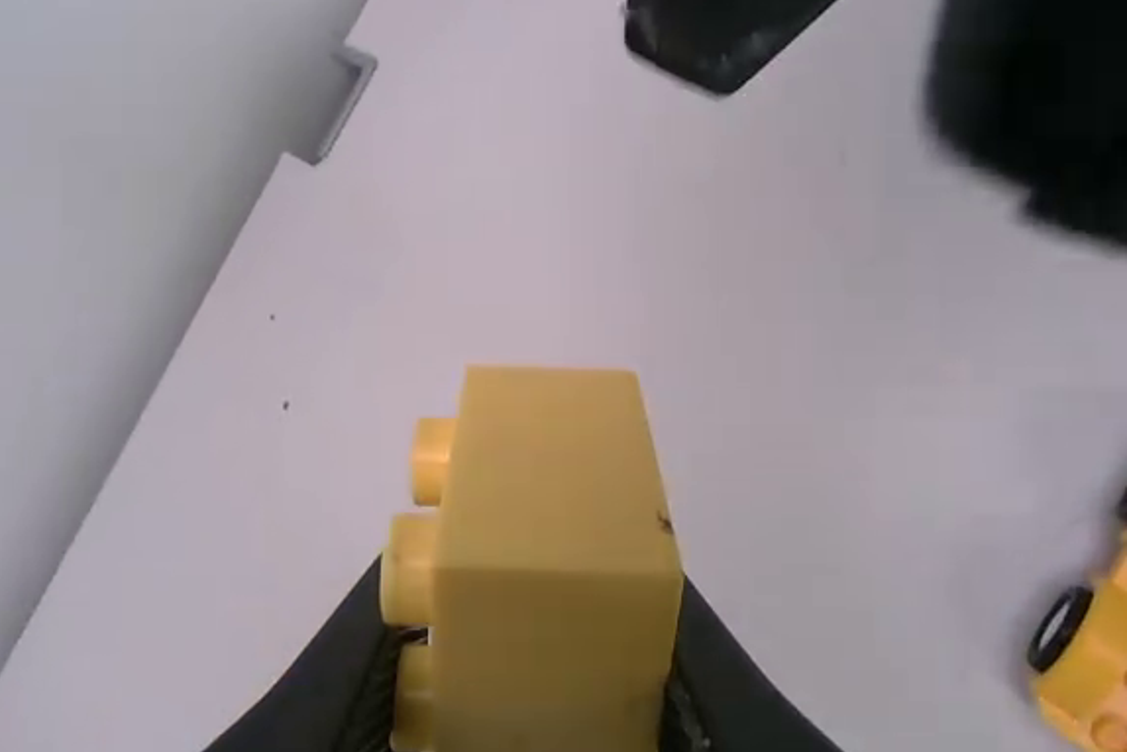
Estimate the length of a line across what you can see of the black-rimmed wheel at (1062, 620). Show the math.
Real span ≈ 2.6 cm
Endpoints: (1034, 668), (1083, 587)
Apparent span = √((1083 - 1034)² + (668 - 587)²) = 95 px
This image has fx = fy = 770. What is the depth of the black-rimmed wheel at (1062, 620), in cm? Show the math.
Depth = focal length × real span / apparent span = 770 × 2.6 / 95 = 21.1 cm
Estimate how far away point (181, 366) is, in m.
0.417
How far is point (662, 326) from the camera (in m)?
0.296
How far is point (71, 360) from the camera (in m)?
0.402
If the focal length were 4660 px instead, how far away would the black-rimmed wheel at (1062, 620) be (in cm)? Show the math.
Depth = focal length × real span / apparent span = 4660 × 2.6 / 95 = 127.5 cm
